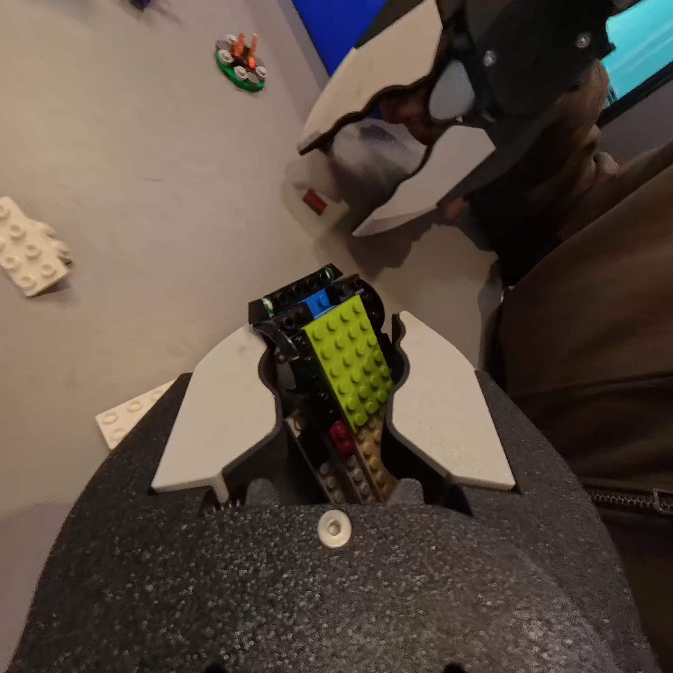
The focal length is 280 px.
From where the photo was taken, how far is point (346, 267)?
199 millimetres

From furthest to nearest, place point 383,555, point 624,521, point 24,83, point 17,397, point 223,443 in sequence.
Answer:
1. point 624,521
2. point 24,83
3. point 17,397
4. point 223,443
5. point 383,555

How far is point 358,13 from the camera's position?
0.203 m

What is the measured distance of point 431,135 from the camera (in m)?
0.218

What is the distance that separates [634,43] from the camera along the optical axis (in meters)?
2.828

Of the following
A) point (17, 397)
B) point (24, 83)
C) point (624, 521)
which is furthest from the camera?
point (624, 521)

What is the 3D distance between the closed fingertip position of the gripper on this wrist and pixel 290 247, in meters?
0.062

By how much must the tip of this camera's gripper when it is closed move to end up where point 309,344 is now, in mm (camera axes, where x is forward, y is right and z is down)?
(-38, -9, 13)

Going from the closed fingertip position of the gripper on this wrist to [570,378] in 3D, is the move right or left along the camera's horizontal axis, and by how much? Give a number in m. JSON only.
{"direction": "right", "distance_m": 0.178}

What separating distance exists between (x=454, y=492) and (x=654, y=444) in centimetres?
20.7

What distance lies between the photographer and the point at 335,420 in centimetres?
11.2

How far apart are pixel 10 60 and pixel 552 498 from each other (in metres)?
0.241

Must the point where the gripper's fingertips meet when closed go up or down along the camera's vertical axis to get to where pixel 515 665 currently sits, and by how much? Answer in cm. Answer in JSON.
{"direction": "down", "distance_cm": 5.2}

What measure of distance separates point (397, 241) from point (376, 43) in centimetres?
12.2

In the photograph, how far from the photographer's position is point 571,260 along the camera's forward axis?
244 millimetres

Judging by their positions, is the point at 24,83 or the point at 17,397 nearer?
the point at 17,397

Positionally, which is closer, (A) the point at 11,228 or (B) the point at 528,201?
(A) the point at 11,228

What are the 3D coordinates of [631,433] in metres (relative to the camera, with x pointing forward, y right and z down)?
(0.183, 0.191, 0.063)

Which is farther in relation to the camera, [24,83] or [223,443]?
[24,83]

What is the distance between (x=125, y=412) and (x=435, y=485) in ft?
0.369

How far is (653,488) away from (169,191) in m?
0.320

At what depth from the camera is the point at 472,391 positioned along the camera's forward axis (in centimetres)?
8.3

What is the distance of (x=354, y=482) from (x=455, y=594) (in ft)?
0.247

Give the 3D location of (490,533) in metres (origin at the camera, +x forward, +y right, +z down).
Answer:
(0.049, 0.027, 0.034)

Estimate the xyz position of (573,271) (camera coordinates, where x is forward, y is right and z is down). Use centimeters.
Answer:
(23.9, 20.1, -5.5)

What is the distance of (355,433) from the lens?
113 mm

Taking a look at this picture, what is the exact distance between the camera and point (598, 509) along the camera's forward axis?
0.602 ft
